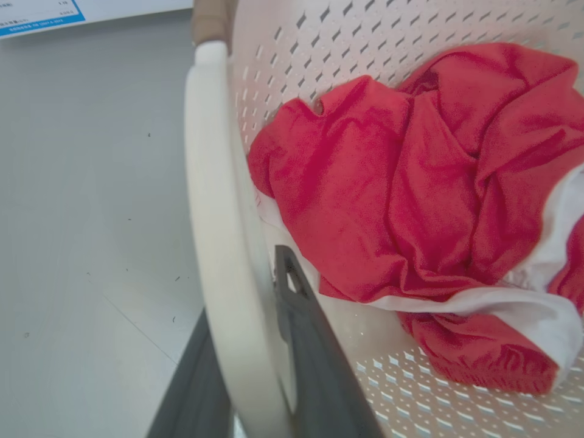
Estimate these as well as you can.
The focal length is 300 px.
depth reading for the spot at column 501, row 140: 170 mm
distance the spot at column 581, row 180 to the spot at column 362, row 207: 110 mm
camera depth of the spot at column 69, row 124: 192 mm
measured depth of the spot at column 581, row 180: 153 mm
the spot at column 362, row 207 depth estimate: 200 mm
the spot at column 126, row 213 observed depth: 198 mm
